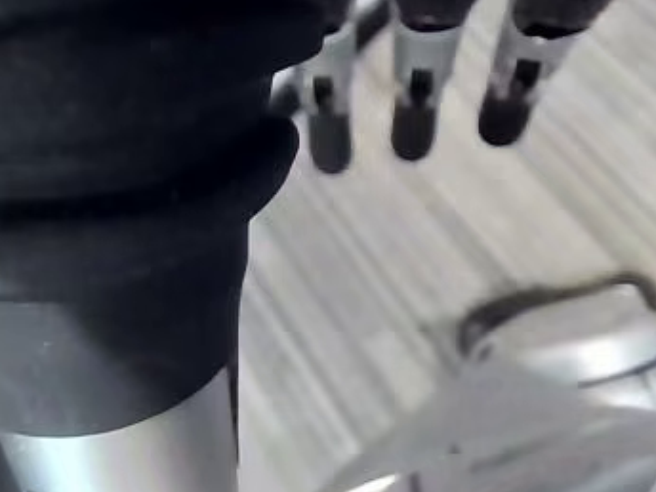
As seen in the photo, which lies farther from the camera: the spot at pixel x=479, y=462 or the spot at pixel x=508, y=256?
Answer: The spot at pixel x=508, y=256
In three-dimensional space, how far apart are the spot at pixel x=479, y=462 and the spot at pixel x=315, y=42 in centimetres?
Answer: 16.1 cm
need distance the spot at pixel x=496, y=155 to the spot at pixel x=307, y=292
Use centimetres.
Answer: 27.2 cm
